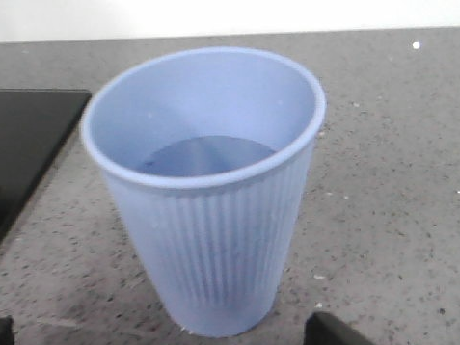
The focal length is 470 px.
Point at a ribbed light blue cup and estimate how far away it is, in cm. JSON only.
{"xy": [210, 235], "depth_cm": 15.3}
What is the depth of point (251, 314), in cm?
20.5
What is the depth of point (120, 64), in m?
0.42
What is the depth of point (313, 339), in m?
0.11
